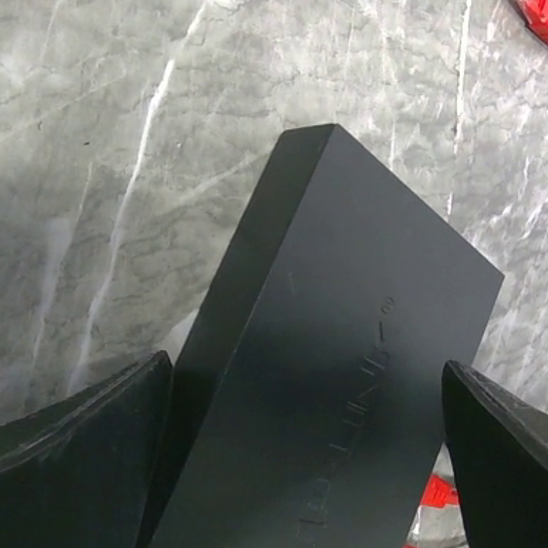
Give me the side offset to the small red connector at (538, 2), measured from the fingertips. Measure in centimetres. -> 9.2 to the right
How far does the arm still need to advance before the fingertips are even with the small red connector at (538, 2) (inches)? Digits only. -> 6.4
